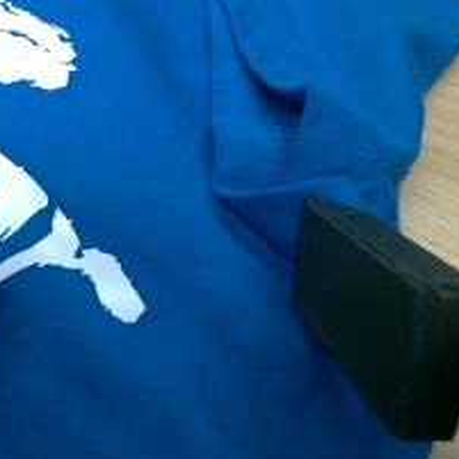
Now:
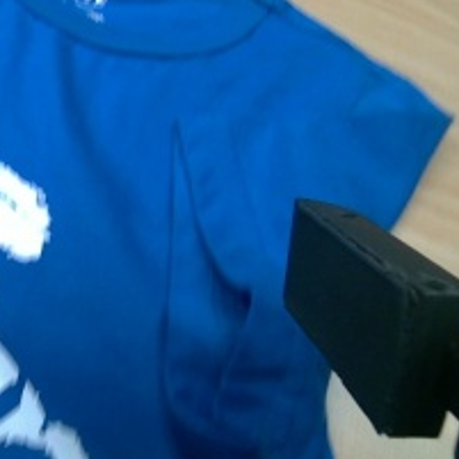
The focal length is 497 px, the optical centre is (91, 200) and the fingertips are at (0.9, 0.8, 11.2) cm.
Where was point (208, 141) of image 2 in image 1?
out of view
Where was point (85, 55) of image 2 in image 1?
out of view
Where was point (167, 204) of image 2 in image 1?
[203, 35]
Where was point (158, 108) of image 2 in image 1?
out of view
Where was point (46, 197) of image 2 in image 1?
[69, 36]
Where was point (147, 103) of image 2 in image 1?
out of view
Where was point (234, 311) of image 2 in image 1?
[285, 122]
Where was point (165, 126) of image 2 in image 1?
out of view
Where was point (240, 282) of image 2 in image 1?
[291, 89]
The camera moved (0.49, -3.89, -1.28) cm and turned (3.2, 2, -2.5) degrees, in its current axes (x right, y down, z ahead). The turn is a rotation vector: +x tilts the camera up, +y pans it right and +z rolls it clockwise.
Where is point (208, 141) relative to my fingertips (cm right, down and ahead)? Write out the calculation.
In image 1: out of view, so can't triangulate
Depth by eye ≈ 17.4 cm
Right of the camera = (x - centre x) * depth / focal length = (208 - 91) * 17.4 / 497 = 4.1 cm
Down from the camera = (y - centre y) * depth / focal length = (141 - 200) * 17.4 / 497 = -2.1 cm
From the fingertips = (right, down, depth) - fingertips = (4.1, -2.1, 17.4) - (0.9, 0.8, 11.2) = (3.2, -2.9, 6.2) cm
Between the fingers? no
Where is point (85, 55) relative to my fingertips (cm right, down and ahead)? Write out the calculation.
In image 1: out of view, so can't triangulate
Depth by eye ≈ 19.5 cm
Right of the camera = (x - centre x) * depth / focal length = (85 - 91) * 19.5 / 497 = -0.2 cm
Down from the camera = (y - centre y) * depth / focal length = (55 - 200) * 19.5 / 497 = -5.7 cm
From the fingertips = (right, down, depth) - fingertips = (-0.2, -5.7, 19.5) - (0.9, 0.8, 11.2) = (-1.1, -6.5, 8.3) cm
Between the fingers? no
